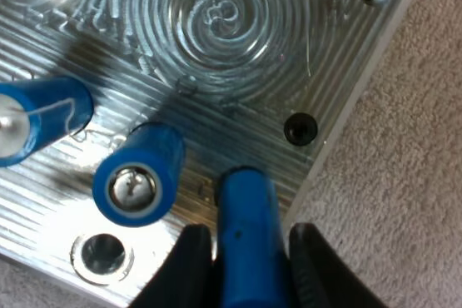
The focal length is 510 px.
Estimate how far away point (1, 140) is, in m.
0.109
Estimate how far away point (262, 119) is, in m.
0.158
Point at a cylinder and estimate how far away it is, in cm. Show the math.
Pixel: (6, 121)
Opposite edges: (21, 81), (28, 156)
Size in the image = sqrt((28 - 21)**2 + (156 - 81)**2) = 75 px
Actual size ~ 1.7 cm
Distance = focal length * actual size / size in the image = 510 * 1.7 / 75 = 11.6 cm
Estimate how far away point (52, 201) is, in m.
0.160
